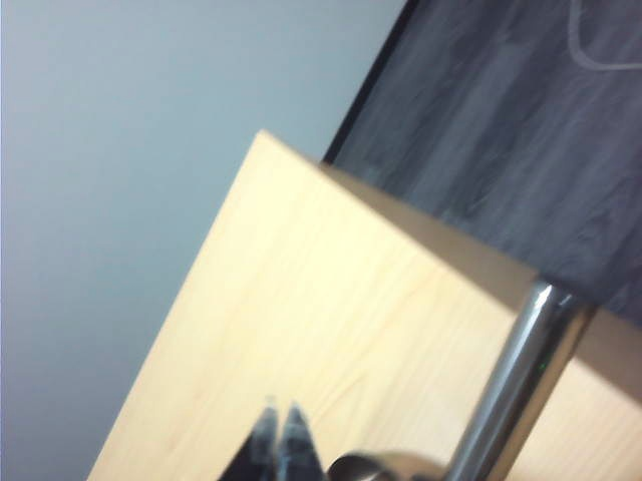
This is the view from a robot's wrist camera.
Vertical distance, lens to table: 0.212 meters
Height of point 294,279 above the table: 0.000 meters
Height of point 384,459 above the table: 0.057 meters
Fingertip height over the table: 0.155 meters
